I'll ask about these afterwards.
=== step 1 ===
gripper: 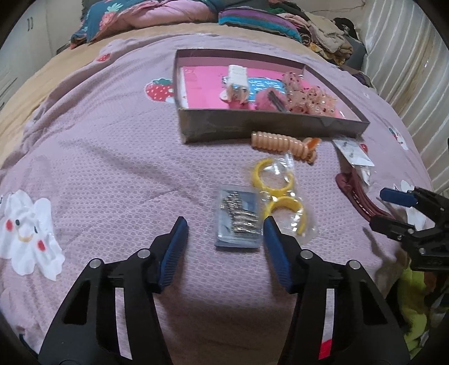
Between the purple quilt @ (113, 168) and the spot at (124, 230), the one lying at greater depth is the purple quilt @ (113, 168).
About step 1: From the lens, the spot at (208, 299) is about 9.3 centimetres away.
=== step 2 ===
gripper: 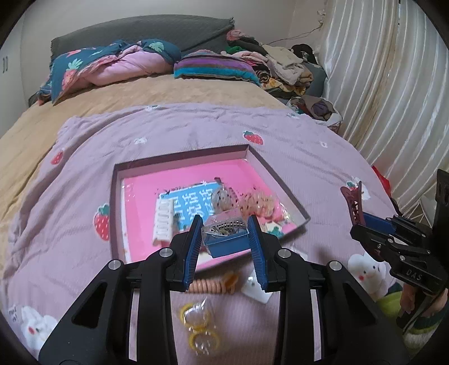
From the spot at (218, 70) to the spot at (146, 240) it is 112.5 centimetres.
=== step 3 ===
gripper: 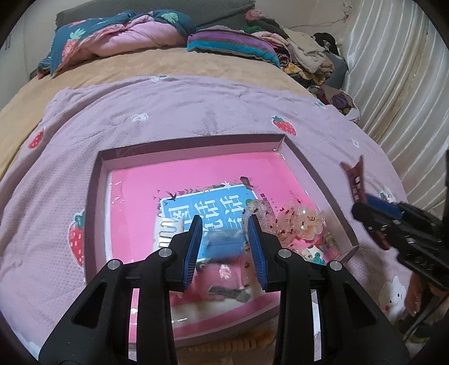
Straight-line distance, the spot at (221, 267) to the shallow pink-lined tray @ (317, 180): 19.3 centimetres.
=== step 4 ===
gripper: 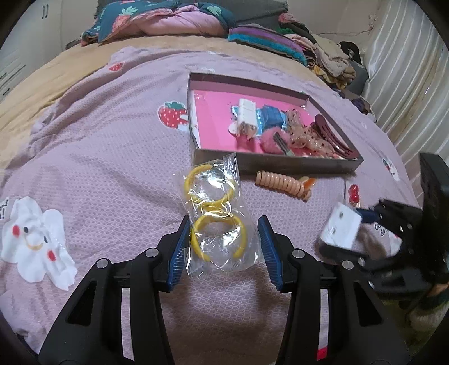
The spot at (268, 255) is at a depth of 8.6 centimetres.
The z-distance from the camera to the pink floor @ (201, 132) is 23.6 centimetres.
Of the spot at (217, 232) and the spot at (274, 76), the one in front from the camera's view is the spot at (217, 232).
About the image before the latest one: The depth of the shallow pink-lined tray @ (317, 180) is 24.1 centimetres.
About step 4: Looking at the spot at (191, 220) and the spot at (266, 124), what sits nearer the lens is the spot at (191, 220).
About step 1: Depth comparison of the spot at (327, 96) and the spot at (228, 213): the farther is the spot at (327, 96).
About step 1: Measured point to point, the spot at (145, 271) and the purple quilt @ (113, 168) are 10.9 centimetres apart.
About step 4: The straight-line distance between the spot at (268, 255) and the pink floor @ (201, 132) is 19.3 centimetres.
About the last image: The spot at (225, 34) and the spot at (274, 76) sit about 85.8 centimetres from each other.
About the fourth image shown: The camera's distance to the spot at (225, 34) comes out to 94.4 centimetres.
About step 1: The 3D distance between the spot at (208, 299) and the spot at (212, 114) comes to 14.6 centimetres.
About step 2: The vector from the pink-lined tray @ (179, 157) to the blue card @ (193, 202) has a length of 10.8 centimetres.
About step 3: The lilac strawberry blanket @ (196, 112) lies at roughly 33.0 centimetres from the camera.
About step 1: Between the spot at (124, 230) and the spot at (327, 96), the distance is 33.8 centimetres.
